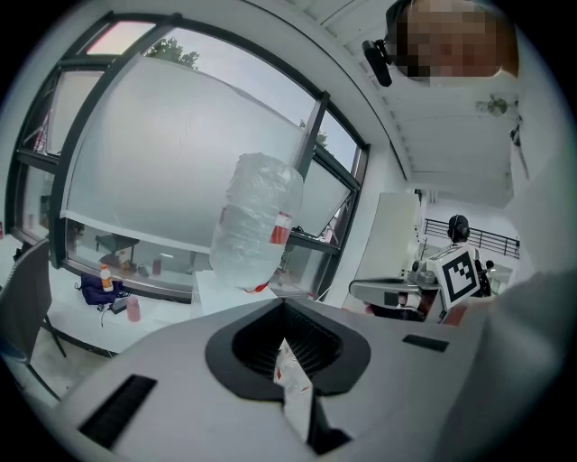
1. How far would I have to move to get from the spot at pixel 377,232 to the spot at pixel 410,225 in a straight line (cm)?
35.6 cm
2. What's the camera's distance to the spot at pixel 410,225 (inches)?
42.7 in
